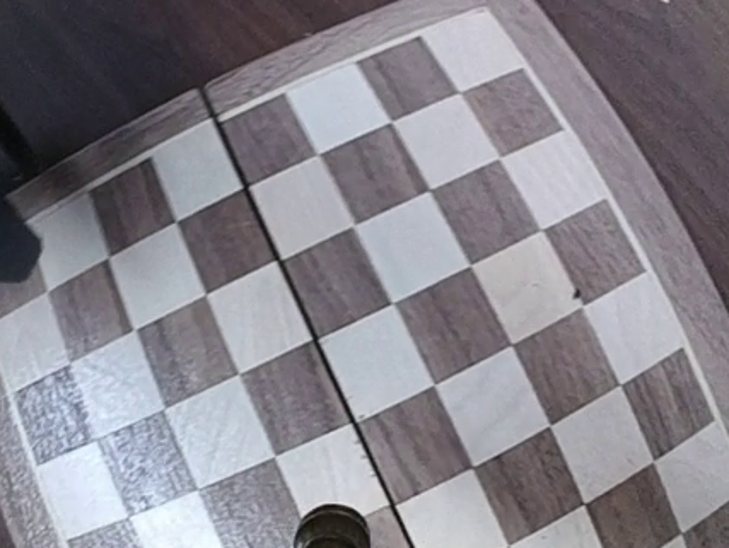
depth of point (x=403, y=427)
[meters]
Estimated at 0.186 meters.
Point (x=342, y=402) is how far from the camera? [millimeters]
Close to 189 millimeters.
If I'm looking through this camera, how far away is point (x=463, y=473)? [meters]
The camera is 0.182 meters from point (x=463, y=473).
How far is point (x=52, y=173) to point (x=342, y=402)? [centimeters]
I'd say 15.0 centimeters.
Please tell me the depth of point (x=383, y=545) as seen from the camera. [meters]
Looks like 0.177 meters.
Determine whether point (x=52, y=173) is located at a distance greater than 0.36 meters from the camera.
No.
